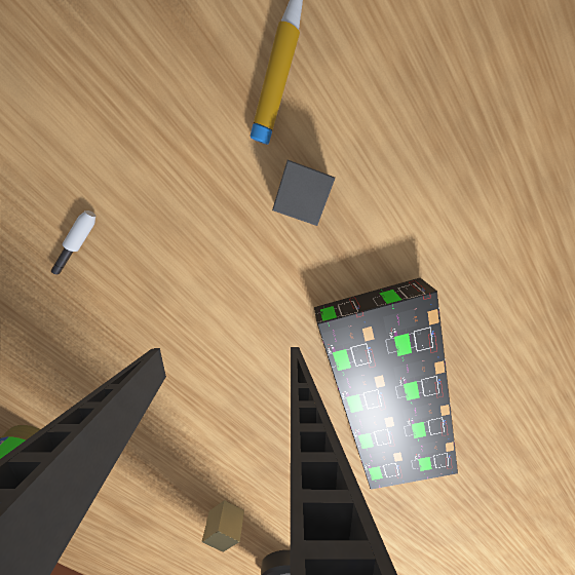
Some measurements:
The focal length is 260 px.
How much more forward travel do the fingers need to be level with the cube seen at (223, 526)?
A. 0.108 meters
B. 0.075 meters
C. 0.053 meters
A.
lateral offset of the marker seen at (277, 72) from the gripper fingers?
0.018 meters to the right
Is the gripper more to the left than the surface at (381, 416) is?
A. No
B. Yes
B.
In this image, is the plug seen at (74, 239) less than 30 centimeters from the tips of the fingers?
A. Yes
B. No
A.
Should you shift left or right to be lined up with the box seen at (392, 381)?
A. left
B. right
B.
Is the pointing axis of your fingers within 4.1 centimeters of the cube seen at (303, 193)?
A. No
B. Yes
A.
